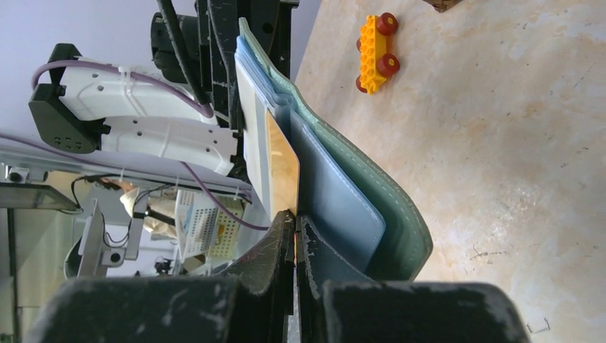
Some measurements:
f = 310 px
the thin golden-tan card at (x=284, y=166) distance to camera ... 5.2 inches
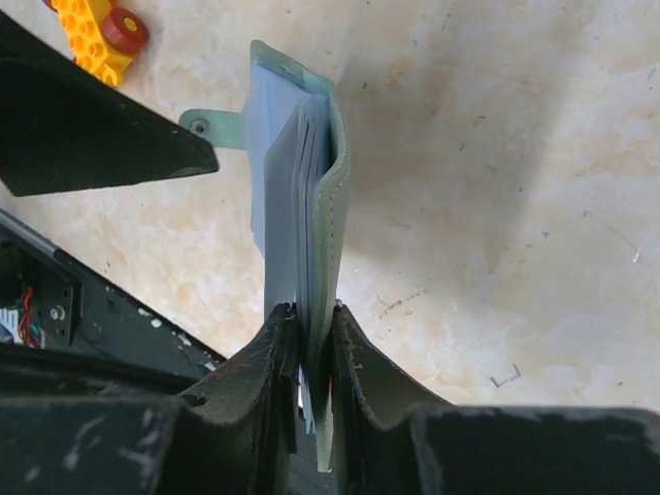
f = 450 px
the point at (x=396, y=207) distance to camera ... 9.2 inches
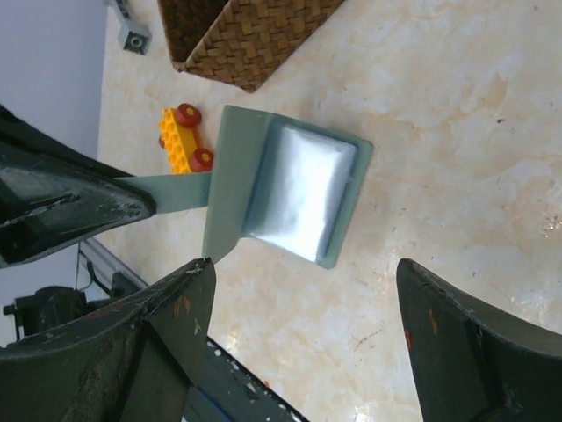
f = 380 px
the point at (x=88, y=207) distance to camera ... 8.0 inches
